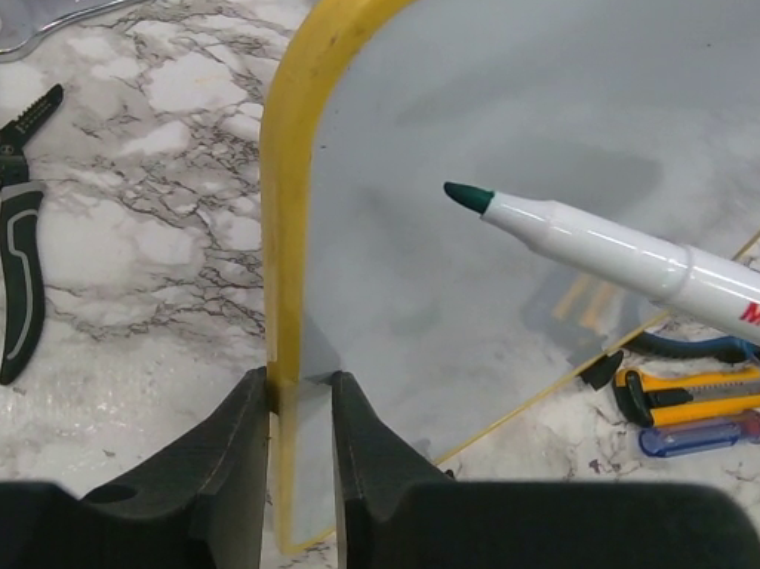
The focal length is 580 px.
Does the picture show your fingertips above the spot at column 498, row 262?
No.
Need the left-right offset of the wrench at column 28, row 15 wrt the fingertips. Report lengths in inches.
Best guess: 6.4 in to the left.
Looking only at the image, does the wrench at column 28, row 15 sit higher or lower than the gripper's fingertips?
The wrench at column 28, row 15 is higher in the image.
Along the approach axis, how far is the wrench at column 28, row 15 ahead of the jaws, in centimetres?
25.5 cm in the pointing direction.
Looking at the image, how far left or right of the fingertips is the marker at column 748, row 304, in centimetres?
Estimate: 6.6 cm to the right.
